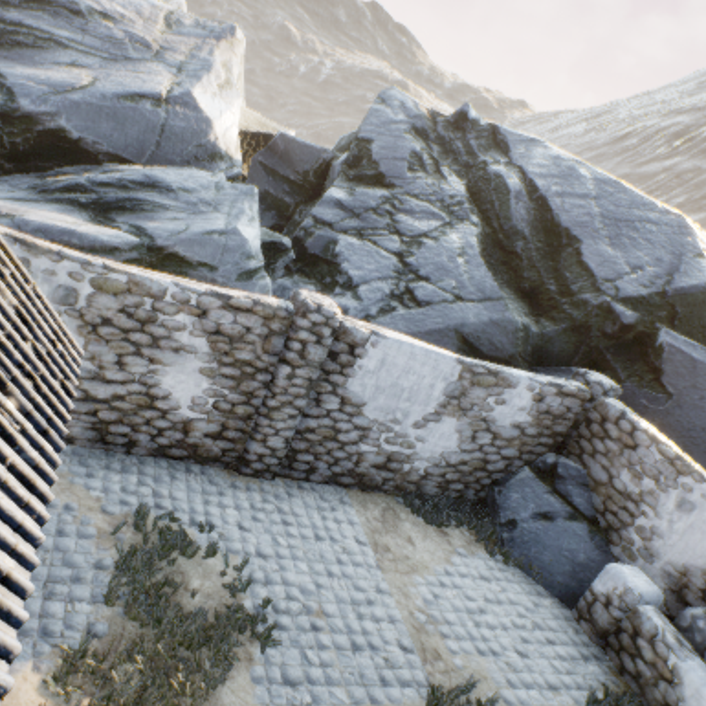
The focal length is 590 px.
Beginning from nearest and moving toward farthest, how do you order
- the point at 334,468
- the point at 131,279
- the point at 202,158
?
the point at 131,279 → the point at 334,468 → the point at 202,158

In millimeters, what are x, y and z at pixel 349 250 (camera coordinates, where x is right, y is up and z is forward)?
(-143, 2409, 14176)

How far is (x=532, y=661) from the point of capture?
8.52m

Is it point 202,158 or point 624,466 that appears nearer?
point 624,466

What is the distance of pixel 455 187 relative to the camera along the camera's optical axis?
53.9 ft

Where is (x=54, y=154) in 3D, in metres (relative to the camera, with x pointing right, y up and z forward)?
(-7.75, 5.08, 14.92)

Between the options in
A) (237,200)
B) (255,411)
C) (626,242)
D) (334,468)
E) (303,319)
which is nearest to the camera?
(303,319)

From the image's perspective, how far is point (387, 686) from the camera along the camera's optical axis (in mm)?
7030

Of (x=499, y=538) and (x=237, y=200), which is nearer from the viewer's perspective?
(x=499, y=538)

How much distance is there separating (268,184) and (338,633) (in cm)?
1610

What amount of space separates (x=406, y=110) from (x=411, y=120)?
0.57 m

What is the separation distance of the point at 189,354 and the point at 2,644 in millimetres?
6280

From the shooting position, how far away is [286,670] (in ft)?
21.8

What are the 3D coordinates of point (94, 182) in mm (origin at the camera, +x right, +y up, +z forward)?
(-5905, 3849, 13165)

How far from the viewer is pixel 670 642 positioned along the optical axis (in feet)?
28.3

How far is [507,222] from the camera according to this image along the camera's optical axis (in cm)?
1598

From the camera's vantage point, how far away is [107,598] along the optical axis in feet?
20.7

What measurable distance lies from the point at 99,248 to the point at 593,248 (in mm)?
11329

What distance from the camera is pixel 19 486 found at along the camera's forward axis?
3303 millimetres

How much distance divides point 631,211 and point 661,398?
5581mm

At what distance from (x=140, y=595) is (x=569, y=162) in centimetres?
1583

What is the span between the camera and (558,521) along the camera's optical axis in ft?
35.9

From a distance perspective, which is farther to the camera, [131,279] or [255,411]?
[255,411]
